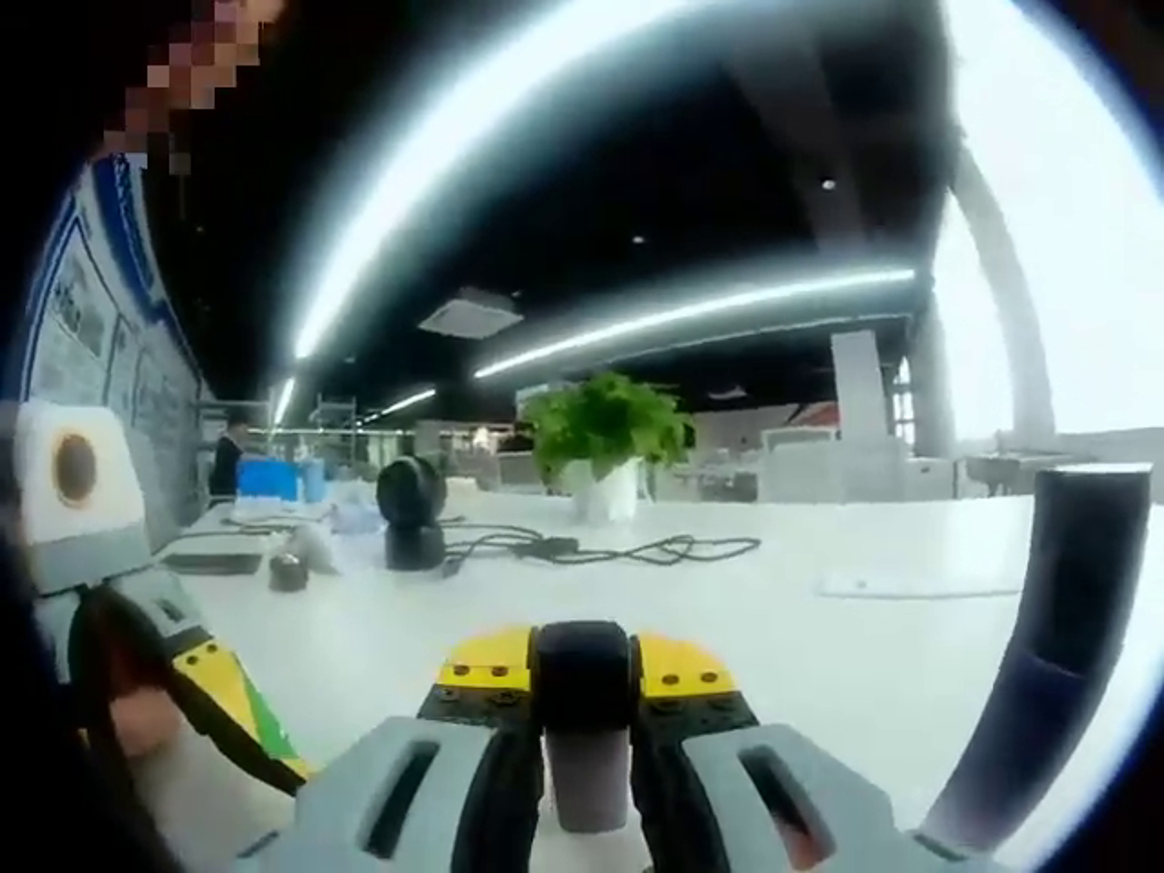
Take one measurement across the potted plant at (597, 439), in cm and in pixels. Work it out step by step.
True span ≈ 28.3 cm
Edges: (558, 483), (646, 386)
Span in the image = √((646 − 558)² + (483 − 386)²) = 131 px
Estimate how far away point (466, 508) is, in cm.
101.8
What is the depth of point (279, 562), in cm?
29.8
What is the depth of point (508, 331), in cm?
457.4
